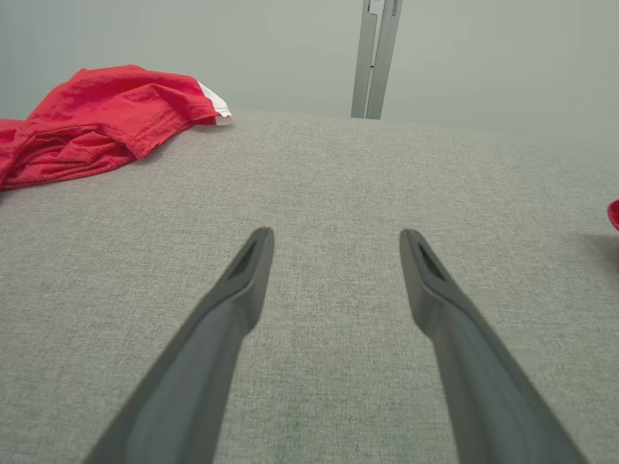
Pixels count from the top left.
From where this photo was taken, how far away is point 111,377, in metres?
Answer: 0.167 metres
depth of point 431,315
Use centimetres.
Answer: 7.9 centimetres
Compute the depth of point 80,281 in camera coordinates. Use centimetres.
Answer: 20.6 centimetres
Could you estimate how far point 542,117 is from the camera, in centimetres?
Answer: 73.0 centimetres
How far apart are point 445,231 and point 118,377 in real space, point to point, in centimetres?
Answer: 23.5 centimetres
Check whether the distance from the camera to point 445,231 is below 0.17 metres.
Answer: No
